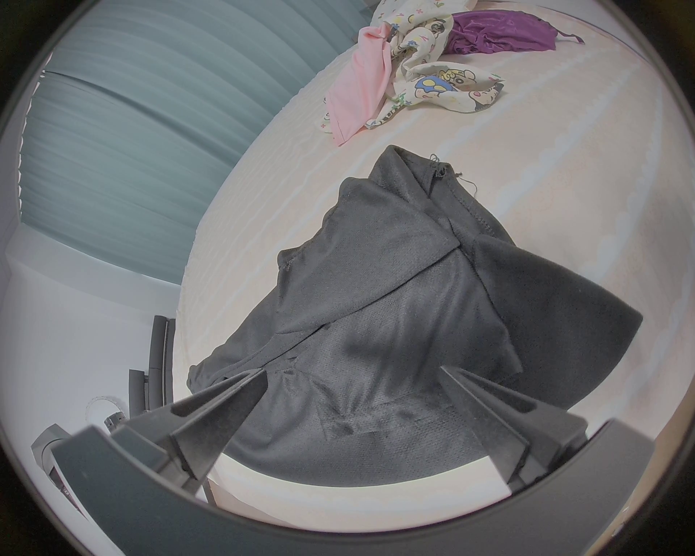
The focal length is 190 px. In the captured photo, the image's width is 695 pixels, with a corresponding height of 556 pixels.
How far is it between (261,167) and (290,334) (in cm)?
53.0

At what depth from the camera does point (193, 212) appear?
1380 mm

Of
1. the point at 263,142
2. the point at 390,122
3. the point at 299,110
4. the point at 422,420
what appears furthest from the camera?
the point at 263,142

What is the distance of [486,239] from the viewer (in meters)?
0.095

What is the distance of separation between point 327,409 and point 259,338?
12.2cm

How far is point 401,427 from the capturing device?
0.095m

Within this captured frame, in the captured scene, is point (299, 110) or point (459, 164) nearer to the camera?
point (459, 164)

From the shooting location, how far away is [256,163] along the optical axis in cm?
54.4

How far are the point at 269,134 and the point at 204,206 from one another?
1212mm

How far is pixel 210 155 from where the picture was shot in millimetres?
1064

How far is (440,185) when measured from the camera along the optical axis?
0.414ft

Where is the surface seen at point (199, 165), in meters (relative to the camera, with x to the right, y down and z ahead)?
(-1.148, -0.870, 1.085)

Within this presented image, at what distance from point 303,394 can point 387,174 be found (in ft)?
0.653

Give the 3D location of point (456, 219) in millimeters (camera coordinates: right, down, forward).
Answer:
(73, -39, 111)

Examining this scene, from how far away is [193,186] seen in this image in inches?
47.14

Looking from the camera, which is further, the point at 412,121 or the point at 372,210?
the point at 412,121

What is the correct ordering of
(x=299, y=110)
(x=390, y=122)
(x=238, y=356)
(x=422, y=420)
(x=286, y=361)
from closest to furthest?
(x=422, y=420), (x=286, y=361), (x=390, y=122), (x=238, y=356), (x=299, y=110)

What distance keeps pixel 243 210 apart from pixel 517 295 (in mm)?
540

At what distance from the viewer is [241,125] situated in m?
0.988

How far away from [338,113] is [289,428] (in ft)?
1.310

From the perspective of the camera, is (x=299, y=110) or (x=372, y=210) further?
(x=299, y=110)

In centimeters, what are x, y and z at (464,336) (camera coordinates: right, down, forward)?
(6.5, 3.3, 9.1)

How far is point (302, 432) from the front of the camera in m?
0.135
